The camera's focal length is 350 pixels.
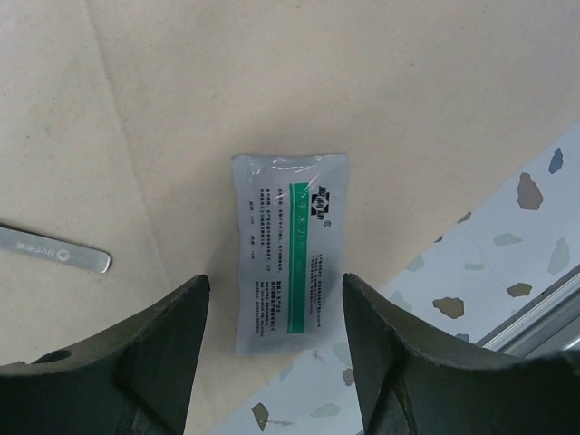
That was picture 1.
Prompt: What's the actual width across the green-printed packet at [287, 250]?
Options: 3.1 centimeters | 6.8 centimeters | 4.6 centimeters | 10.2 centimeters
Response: 4.6 centimeters

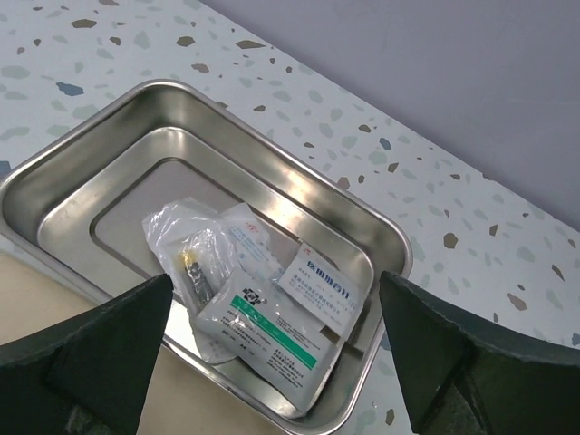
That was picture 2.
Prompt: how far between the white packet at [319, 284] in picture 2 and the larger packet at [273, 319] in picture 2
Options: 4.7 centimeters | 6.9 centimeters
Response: 4.7 centimeters

